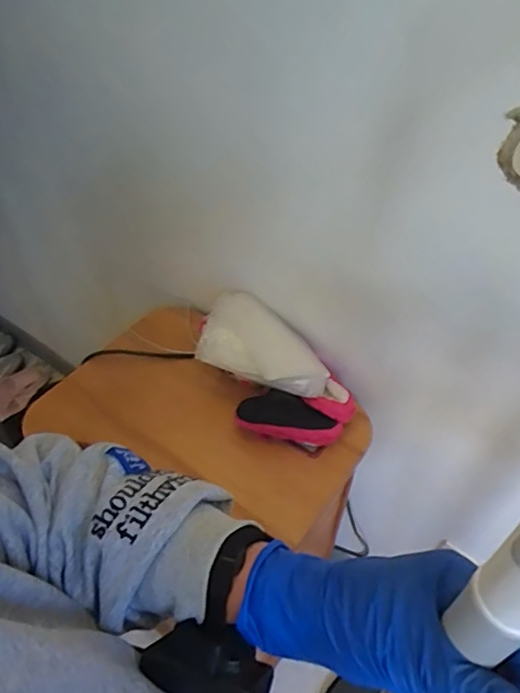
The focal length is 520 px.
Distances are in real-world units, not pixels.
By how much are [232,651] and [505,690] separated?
141 mm

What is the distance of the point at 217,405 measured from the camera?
0.807 metres

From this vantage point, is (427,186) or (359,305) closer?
(427,186)

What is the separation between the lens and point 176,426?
0.811 m

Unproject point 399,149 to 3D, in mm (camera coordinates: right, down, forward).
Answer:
(171, -241, 643)

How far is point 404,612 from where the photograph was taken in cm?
23.0

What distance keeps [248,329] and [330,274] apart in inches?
5.84

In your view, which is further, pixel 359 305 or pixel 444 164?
pixel 359 305

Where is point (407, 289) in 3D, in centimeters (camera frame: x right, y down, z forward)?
(22.7, -8.8, 81.0)

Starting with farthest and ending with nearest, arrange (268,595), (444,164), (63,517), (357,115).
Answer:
(444,164) > (357,115) > (63,517) > (268,595)

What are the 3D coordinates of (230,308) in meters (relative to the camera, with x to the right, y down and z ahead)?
(-0.047, -0.059, 0.814)

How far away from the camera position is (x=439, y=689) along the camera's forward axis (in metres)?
0.208

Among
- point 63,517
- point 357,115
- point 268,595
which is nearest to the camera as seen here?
point 268,595

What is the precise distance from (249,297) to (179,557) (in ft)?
1.806

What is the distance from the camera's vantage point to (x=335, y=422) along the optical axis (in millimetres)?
805

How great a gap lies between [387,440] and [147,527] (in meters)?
0.654

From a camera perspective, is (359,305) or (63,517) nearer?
(63,517)

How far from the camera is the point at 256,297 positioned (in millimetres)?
812

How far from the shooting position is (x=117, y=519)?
308mm

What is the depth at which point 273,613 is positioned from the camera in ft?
0.891

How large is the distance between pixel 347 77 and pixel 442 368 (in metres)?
0.490

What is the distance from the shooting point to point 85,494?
32.2 centimetres

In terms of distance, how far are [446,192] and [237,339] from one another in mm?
360
